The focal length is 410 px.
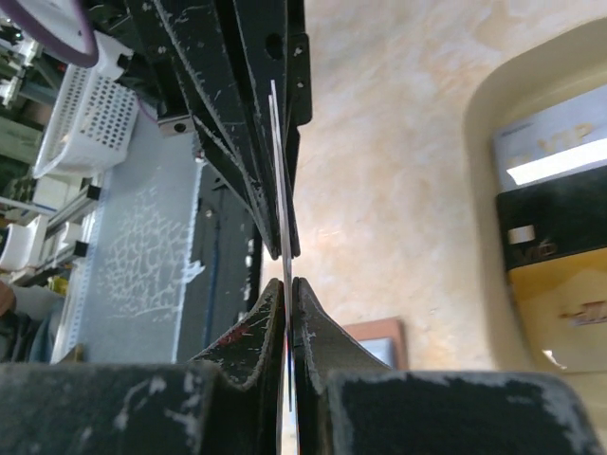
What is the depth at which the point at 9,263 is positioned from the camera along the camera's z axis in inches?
36.68

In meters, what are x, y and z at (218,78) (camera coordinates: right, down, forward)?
(-0.032, -0.056, 0.153)

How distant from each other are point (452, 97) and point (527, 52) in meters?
0.08

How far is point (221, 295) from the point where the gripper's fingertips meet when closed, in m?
0.30

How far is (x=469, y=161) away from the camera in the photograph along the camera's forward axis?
23.4 centimetres

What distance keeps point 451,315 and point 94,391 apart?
0.25m

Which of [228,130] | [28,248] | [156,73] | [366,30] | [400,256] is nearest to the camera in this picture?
[228,130]

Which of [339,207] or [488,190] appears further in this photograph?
[339,207]

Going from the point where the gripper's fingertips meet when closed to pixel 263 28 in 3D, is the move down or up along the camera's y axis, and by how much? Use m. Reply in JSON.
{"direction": "up", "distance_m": 0.094}

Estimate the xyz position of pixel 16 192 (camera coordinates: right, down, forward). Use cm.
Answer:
(-316.4, -38.2, 446.9)

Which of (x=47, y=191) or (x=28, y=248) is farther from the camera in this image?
(x=47, y=191)

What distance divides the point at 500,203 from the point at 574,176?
3.8 centimetres

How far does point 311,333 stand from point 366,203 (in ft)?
0.80

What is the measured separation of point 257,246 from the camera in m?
0.42

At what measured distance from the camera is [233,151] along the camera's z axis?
0.527ft

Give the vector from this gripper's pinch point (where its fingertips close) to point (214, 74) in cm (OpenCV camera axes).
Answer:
(-2.9, -7.9, 0.4)

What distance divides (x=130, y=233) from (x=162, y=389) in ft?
2.21

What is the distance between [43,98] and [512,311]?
393.5cm

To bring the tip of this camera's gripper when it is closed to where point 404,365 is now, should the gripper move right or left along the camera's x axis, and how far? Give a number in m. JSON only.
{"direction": "right", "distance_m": 0.069}

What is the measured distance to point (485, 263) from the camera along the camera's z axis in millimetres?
216

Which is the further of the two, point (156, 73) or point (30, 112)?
point (30, 112)

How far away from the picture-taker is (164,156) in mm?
638

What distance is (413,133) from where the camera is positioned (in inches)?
12.34

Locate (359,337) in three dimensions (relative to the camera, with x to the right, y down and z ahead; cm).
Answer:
(4.1, 8.0, 29.6)

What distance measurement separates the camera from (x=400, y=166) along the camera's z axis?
31.5 centimetres

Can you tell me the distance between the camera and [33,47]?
8.201 ft

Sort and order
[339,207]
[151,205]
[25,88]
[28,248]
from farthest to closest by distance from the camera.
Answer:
[25,88] → [28,248] → [151,205] → [339,207]
